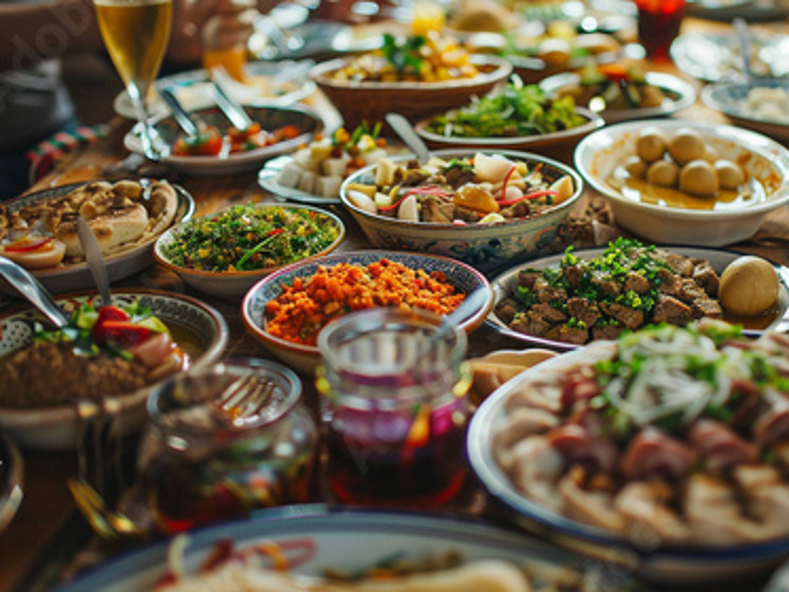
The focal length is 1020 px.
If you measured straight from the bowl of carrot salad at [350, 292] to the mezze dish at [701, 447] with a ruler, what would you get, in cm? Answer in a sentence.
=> A straight line from the bowl of carrot salad at [350, 292] to the mezze dish at [701, 447] would be 29.9 cm long.
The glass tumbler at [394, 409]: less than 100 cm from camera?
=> yes
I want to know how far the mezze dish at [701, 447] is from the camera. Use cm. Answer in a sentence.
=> The estimated depth of the mezze dish at [701, 447] from the camera is 54.6 cm.
